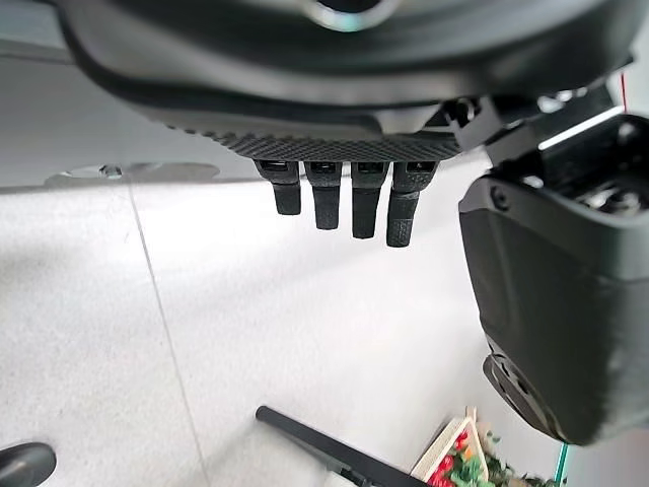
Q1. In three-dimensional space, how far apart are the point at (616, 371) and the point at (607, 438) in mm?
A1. 19mm.

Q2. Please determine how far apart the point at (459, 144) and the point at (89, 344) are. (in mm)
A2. 590mm.

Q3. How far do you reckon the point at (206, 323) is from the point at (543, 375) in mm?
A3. 612mm.

